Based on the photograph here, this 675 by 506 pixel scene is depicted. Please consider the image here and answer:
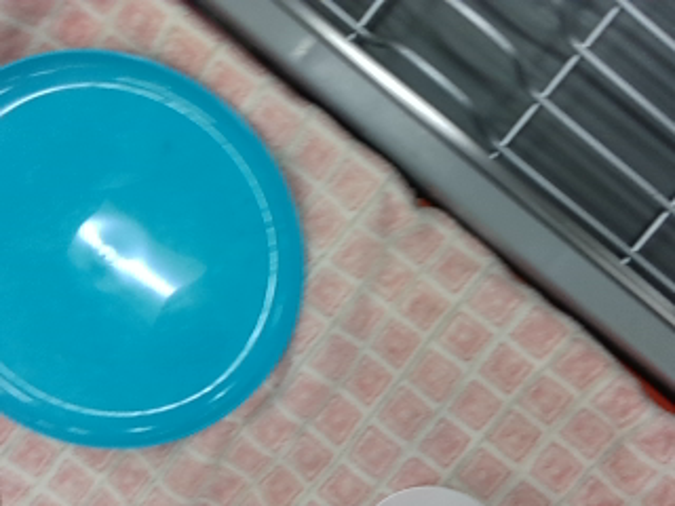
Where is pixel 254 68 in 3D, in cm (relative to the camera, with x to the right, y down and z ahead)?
(-3.9, -7.6, 27.0)

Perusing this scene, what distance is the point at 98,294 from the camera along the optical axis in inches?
11.45

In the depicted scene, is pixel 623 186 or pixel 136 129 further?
pixel 623 186

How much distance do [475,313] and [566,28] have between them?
0.16m

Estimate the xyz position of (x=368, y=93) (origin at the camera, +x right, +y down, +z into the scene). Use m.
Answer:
(0.008, -0.063, 0.257)

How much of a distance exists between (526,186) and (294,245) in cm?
9.9

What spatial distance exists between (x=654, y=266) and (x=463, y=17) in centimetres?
16.4

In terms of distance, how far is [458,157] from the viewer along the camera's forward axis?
0.26m

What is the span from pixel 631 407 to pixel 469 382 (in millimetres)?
67

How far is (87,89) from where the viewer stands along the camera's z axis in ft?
0.91

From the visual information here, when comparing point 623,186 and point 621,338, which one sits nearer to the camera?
point 621,338

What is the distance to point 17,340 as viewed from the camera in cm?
29.5

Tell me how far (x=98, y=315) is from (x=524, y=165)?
0.22 meters

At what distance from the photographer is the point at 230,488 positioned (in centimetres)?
30.9

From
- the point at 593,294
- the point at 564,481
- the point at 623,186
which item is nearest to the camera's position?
the point at 593,294

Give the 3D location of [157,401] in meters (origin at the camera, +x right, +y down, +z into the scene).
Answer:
(-0.087, 0.068, 0.295)

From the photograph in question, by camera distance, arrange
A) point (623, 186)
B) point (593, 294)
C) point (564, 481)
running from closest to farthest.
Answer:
point (593, 294), point (564, 481), point (623, 186)

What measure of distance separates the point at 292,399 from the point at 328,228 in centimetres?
7.9

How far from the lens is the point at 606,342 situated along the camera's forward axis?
0.916 feet

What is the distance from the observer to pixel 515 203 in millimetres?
257

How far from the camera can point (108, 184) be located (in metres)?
0.28

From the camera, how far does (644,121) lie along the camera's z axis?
33.5 centimetres

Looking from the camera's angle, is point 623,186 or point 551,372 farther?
point 623,186
